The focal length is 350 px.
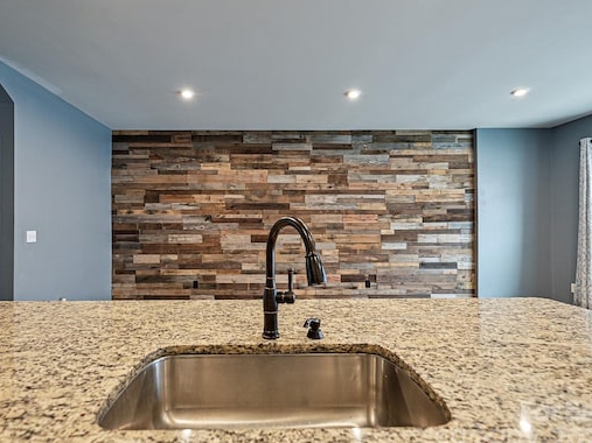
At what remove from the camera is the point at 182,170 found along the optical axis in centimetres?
482

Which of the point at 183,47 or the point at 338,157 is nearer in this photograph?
the point at 183,47

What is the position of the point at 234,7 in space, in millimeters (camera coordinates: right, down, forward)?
(-376, -1284, 2092)

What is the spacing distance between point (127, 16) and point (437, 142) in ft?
14.0

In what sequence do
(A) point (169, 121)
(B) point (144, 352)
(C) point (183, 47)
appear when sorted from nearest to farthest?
1. (B) point (144, 352)
2. (C) point (183, 47)
3. (A) point (169, 121)

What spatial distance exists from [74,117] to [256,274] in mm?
2925

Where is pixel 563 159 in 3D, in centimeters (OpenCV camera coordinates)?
(347, -82, 494)

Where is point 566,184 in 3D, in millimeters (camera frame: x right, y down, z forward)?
(3484, -478, 4897)

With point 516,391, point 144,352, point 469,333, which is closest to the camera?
point 516,391

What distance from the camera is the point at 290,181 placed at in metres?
4.96

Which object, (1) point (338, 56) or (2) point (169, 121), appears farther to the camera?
(2) point (169, 121)

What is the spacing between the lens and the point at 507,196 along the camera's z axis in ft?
16.8

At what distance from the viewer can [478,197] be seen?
5.08m

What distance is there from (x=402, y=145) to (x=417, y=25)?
9.28 feet

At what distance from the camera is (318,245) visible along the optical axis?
496 centimetres

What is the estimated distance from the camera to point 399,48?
2673mm

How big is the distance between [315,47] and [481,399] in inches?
99.3

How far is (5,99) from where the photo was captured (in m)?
2.80

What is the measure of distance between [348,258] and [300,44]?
311cm

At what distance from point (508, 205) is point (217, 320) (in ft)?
16.7

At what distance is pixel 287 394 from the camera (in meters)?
0.90

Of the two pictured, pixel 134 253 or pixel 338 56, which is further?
pixel 134 253

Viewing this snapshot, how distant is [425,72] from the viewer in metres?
3.11
